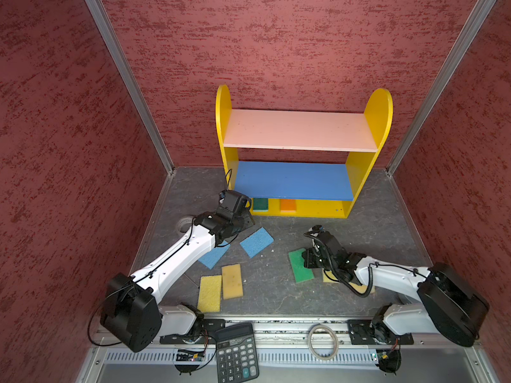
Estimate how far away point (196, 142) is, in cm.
115.0
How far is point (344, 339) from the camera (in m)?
0.741
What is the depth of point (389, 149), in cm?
118.2
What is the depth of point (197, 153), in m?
1.204
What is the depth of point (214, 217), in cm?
58.9
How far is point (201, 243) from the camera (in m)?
0.522
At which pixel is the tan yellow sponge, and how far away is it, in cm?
(231, 275), 85.8 cm
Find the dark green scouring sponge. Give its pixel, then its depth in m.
(260, 205), 1.056 m
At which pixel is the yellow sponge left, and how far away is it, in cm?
(209, 301), 80.3 cm
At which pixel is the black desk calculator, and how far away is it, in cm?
(236, 345), 70.5 cm
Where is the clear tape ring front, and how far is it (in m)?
(315, 355), 0.699 m
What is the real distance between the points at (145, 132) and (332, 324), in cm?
109.6
